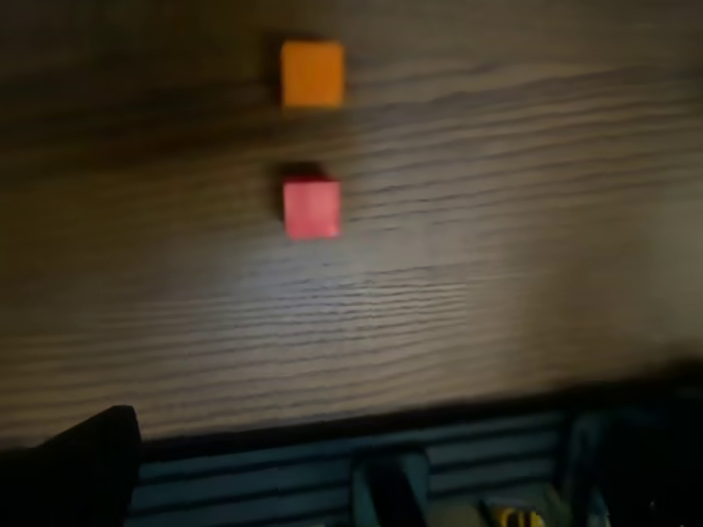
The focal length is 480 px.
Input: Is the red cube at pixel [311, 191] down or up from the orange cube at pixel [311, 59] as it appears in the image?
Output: Down.
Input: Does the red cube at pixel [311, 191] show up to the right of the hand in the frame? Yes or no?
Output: No.
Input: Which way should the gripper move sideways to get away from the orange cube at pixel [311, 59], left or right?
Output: Right.
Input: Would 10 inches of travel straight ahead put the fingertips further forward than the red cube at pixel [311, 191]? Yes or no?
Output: Yes.
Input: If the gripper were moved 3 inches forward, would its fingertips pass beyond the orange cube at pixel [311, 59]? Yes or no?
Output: No.
